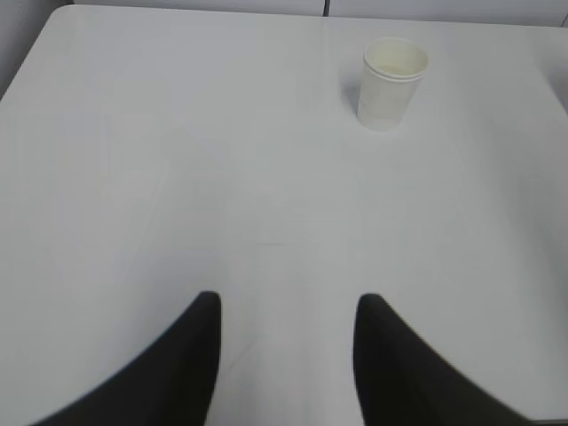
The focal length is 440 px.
Operator: Estimate the distance from the camera to the point at (298, 163). In cm, please.
Robot: About 48.7 cm
Operator: Estimate the distance from the camera to the point at (287, 162). In cm, please.
Robot: About 48.7 cm
Operator: Estimate the distance from the camera to the point at (318, 51). In cm, please.
Robot: About 62.8 cm
